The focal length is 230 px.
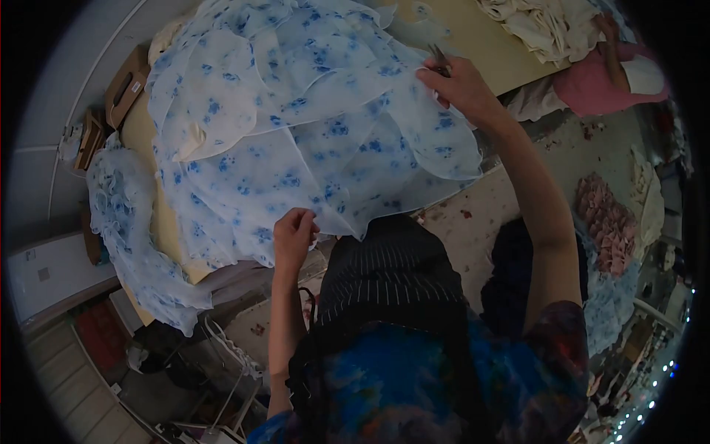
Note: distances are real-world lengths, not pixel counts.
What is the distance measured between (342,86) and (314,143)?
160 millimetres

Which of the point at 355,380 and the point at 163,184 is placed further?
the point at 163,184

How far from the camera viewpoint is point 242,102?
333mm

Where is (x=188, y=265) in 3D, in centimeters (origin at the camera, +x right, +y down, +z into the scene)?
(-56.2, 11.9, 62.6)

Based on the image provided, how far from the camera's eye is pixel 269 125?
0.376 m

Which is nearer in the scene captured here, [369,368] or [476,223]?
[369,368]

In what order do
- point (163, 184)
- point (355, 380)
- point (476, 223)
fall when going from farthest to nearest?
point (476, 223)
point (163, 184)
point (355, 380)

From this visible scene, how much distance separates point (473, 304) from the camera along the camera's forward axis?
4.587ft

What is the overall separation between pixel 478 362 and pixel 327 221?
44.1 centimetres

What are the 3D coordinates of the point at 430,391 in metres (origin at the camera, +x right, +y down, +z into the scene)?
(0.070, 0.143, 0.157)

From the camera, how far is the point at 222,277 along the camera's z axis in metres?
0.800

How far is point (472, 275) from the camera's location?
52.50 inches

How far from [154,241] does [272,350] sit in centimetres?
66.9

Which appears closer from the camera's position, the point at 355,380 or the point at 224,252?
the point at 355,380

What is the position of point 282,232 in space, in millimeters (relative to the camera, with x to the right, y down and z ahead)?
(-119, 3, 374)

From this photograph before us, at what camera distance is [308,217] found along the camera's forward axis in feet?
1.350

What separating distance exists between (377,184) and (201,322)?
5.910 ft

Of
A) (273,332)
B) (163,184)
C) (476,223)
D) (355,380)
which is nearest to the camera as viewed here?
(355,380)

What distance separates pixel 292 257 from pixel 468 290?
4.521 feet

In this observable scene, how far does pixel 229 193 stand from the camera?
43.6 cm

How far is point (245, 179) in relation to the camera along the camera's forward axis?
1.438 feet

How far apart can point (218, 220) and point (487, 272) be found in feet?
4.985

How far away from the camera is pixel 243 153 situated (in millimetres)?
412
